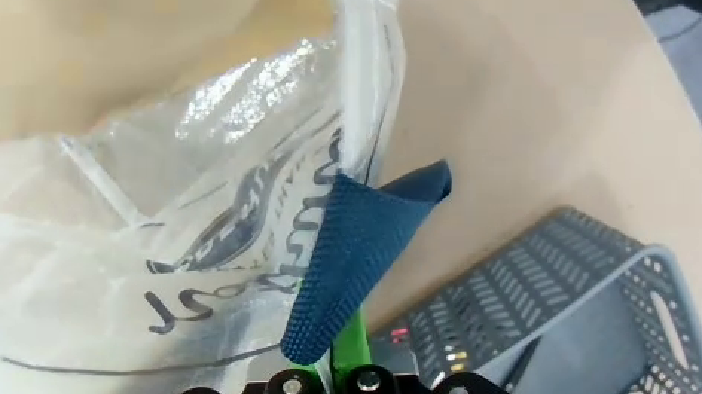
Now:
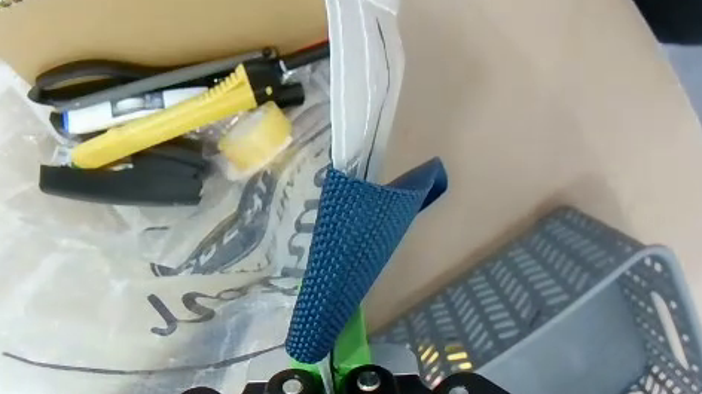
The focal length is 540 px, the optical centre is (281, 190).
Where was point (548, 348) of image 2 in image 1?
[547, 348]
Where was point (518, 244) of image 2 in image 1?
[517, 244]
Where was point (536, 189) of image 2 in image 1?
[536, 189]
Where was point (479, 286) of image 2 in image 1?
[479, 286]
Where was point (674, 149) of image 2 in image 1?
[674, 149]
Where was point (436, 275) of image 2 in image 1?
[436, 275]
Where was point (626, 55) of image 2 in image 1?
[626, 56]
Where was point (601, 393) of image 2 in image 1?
[600, 392]
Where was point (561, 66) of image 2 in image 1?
[561, 66]
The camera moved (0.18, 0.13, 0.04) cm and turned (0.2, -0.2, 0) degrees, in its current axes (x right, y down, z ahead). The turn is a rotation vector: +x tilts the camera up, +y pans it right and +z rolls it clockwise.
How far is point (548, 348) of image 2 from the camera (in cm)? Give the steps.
Same point in image 1: (547, 348)
Lens distortion: too large to triangulate
Estimated depth ≈ 39.3 cm
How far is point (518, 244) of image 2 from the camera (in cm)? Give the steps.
Same point in image 1: (517, 244)
Lens distortion: too large to triangulate
Estimated depth ≈ 36.6 cm
